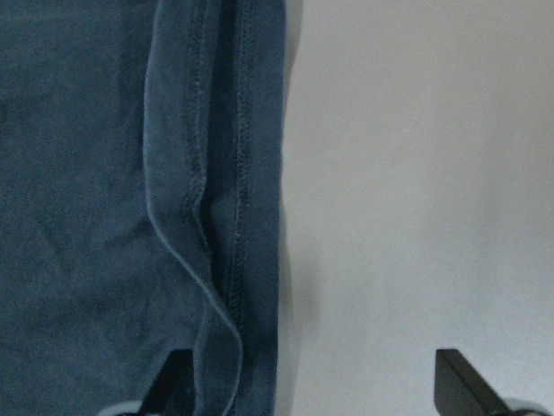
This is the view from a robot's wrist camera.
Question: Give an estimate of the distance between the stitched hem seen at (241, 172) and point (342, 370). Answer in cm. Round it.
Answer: 10 centimetres.

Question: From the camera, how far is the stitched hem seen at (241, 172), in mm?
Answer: 197 millimetres.

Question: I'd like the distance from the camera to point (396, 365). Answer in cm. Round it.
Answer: 18 centimetres.

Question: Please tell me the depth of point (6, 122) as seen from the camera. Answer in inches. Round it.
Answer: 8 inches.

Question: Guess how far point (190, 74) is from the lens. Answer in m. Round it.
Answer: 0.21 metres.

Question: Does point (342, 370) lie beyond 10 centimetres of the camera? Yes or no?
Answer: Yes.

